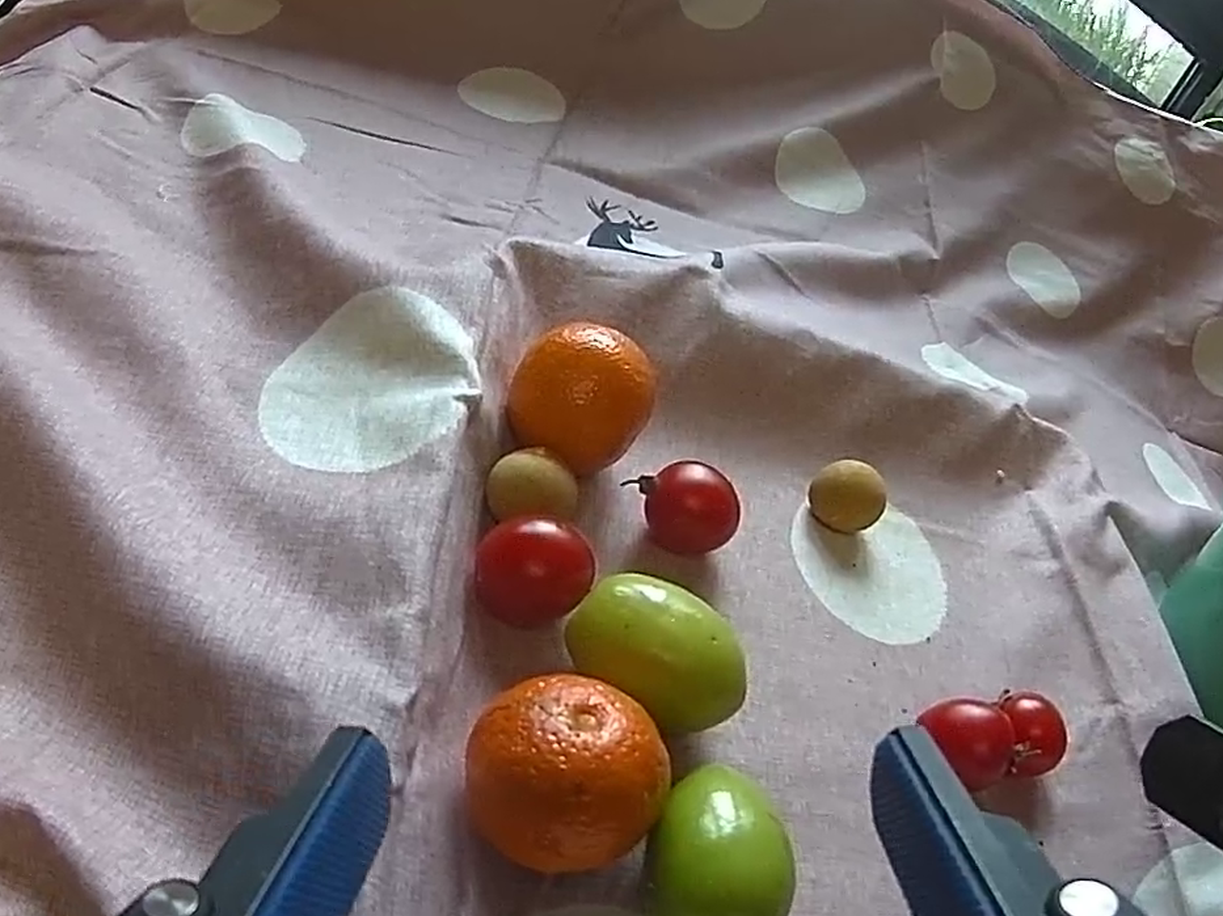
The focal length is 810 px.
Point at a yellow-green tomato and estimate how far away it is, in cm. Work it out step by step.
Pixel: (642, 636)
Endpoints: (586, 596), (741, 705)
Apparent span = sqrt((741 - 586)**2 + (705 - 596)**2) = 189 px
Actual span ~ 4.6 cm
Depth = focal length * actual span / apparent span = 810 * 4.6 / 189 = 19.7 cm
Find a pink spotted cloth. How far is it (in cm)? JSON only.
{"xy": [60, 471], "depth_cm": 15.6}
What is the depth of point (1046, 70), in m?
0.541
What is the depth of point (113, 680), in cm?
14.3
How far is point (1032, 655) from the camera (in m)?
0.271
